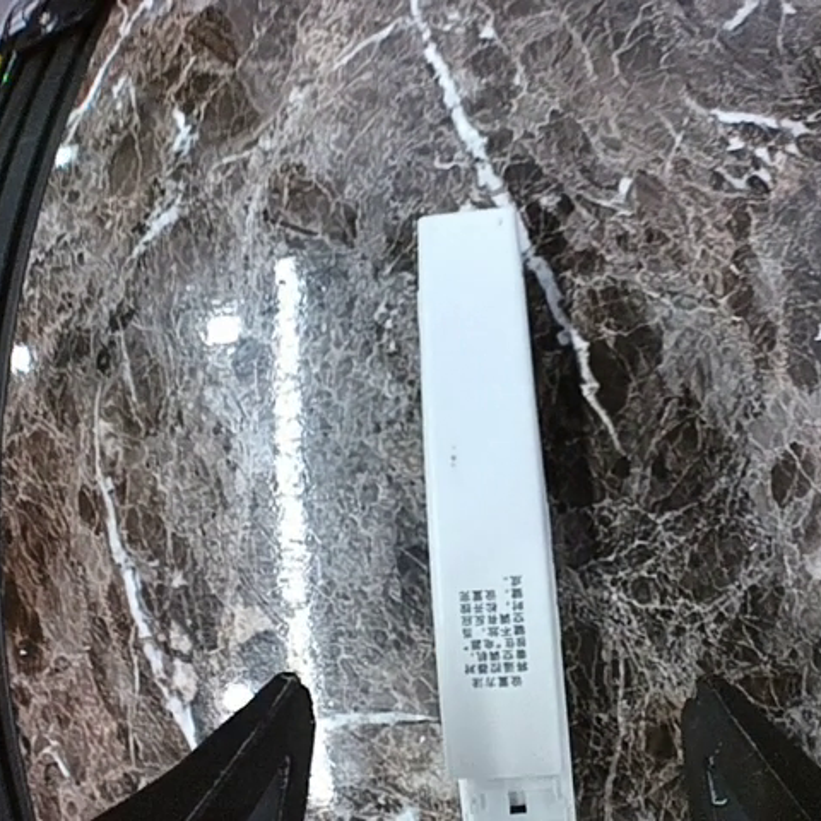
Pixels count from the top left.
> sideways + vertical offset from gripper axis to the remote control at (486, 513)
You'd go 3 mm to the left and 5 mm up.
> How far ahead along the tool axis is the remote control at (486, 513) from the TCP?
53 mm along the approach axis.
